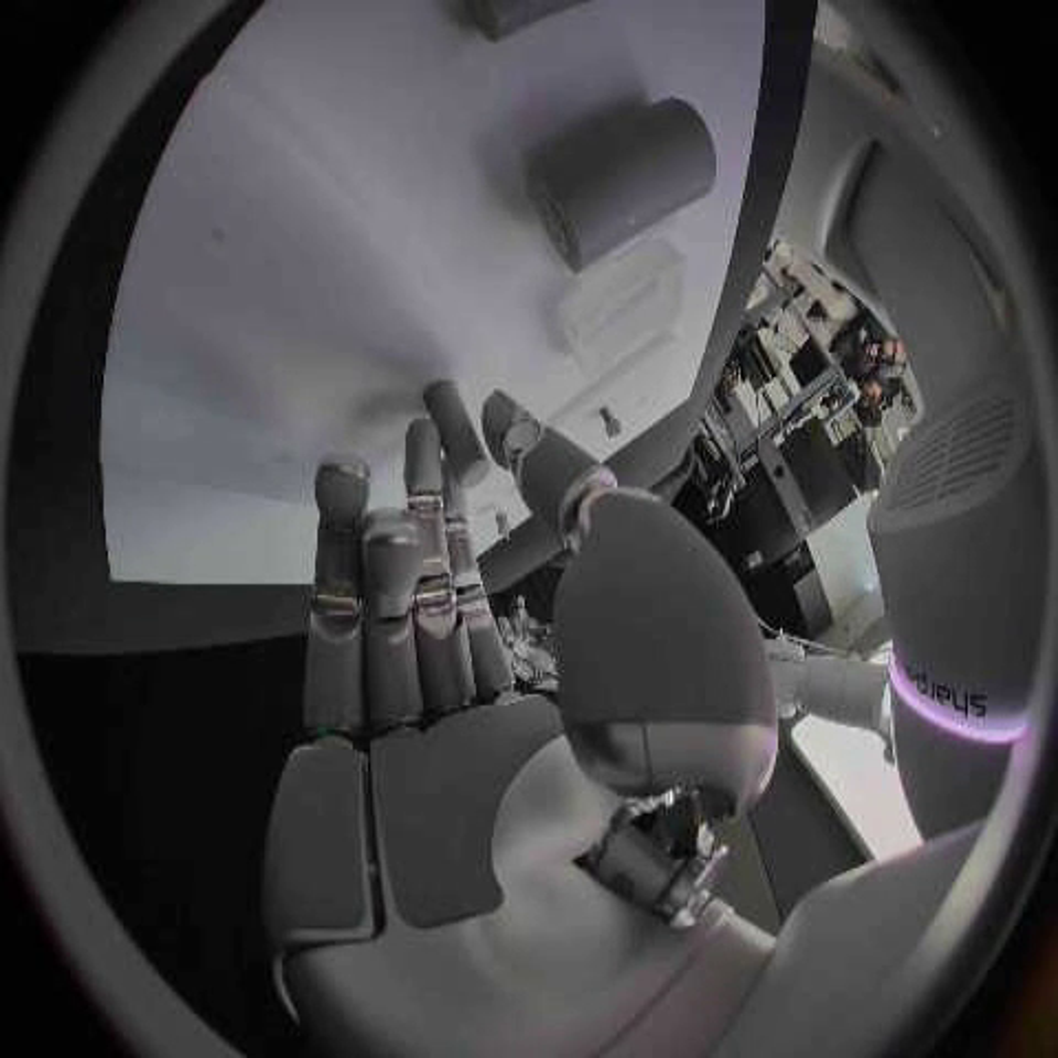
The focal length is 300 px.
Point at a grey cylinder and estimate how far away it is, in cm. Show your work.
Position in the image: (463, 452)
Edges: (434, 385), (477, 484)
Size in pixels = √((477 − 434)² + (484 − 385)²) = 108 px
Real size ≈ 4.0 cm
Distance from the camera = focal length × real size ÷ size in pixels = 300 × 4.0 ÷ 108 = 11.1 cm
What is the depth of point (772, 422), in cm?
89.6
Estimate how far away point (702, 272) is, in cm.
14.3
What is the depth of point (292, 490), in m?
0.12
